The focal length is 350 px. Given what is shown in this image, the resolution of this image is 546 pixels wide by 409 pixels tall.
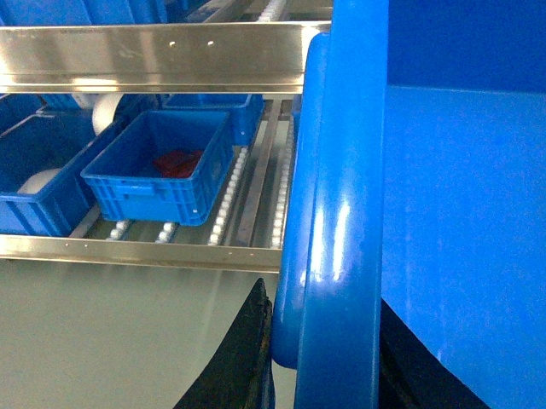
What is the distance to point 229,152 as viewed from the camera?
1162mm

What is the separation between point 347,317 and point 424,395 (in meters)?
0.02

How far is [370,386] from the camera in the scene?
62 millimetres

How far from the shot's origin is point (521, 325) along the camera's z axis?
0.21 m

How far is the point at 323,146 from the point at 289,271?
30 millimetres

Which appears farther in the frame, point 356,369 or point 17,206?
point 17,206

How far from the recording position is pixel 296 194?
0.08 metres

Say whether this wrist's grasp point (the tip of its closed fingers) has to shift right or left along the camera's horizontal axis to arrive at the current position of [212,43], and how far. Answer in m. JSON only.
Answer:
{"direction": "left", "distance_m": 0.113}

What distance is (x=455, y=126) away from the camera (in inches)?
10.31

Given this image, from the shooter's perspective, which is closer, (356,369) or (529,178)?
(356,369)

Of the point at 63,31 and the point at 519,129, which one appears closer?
the point at 519,129

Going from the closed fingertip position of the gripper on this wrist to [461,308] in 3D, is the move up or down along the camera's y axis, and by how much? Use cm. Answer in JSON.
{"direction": "down", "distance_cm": 4.1}

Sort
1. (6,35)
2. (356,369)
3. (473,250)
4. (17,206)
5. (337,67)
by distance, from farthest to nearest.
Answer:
(17,206) → (6,35) → (473,250) → (337,67) → (356,369)

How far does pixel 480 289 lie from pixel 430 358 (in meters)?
0.19

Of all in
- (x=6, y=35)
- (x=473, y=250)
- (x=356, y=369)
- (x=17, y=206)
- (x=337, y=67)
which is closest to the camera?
(x=356, y=369)

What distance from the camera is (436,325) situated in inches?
8.98

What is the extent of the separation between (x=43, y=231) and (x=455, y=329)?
3.340 feet

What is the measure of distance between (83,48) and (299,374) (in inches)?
25.23

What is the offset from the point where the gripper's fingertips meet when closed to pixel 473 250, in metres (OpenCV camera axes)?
(0.121, 0.004, 0.133)

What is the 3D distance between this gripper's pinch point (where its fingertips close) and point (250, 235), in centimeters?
82.0

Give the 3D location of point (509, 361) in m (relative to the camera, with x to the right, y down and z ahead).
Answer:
(0.144, 0.096, 0.216)

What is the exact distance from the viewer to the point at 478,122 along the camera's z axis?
0.861 ft

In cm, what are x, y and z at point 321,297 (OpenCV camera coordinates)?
(0.8, 1.8, 7.0)

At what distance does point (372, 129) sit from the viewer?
3.15 inches

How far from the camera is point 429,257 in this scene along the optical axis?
23.0 centimetres

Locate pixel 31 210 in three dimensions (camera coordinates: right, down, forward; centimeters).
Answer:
(-63.1, -0.4, 85.5)

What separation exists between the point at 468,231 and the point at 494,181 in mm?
44
